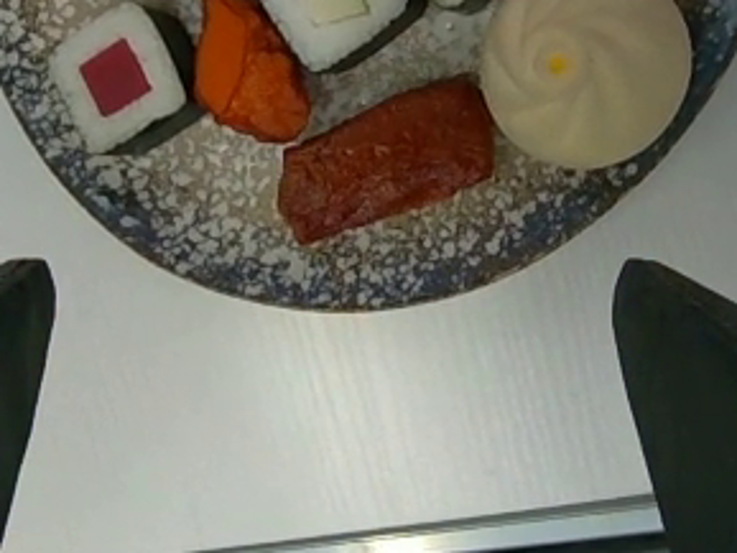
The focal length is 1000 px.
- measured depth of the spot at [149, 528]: 39.0 cm
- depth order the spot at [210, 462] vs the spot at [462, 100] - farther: the spot at [210, 462]
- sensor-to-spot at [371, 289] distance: 32.6 cm
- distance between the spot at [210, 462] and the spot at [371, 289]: 10.0 cm
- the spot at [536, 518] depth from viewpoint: 34.5 cm
